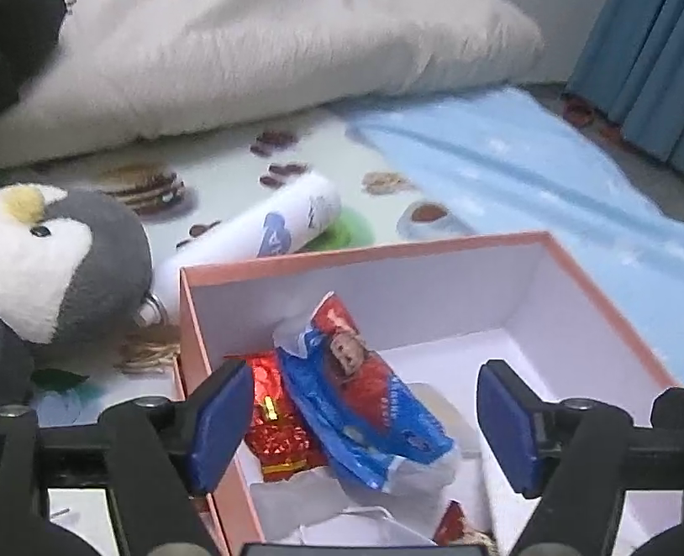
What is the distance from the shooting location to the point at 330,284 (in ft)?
1.465

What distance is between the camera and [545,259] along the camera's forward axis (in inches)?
19.99

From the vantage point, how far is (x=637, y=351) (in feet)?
1.388

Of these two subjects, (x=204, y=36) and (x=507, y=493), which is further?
(x=204, y=36)

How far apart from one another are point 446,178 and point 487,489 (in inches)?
15.82

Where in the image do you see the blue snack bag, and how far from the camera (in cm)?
(369, 414), 38.5 cm

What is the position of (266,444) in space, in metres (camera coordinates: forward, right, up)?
(0.421, -0.052, -0.115)

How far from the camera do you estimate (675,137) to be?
2021 millimetres

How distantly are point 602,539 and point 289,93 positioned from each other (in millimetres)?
675

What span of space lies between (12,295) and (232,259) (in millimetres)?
185

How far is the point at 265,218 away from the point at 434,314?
0.540 ft

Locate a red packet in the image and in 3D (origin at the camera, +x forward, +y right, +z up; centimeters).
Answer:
(276, 422), at (43.3, -4.6, -10.2)

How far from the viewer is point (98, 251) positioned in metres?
0.413

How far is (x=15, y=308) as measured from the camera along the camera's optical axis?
377mm

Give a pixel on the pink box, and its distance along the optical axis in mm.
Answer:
(567, 322), 492 mm

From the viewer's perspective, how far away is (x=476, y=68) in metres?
0.886

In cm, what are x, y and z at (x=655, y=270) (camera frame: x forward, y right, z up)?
(69.3, 37.6, 0.5)

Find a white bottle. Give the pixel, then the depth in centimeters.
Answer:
[276, 229], 53.9 centimeters

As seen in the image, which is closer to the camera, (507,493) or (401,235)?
(507,493)

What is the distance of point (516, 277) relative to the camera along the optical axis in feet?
1.715

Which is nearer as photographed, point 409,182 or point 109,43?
point 109,43
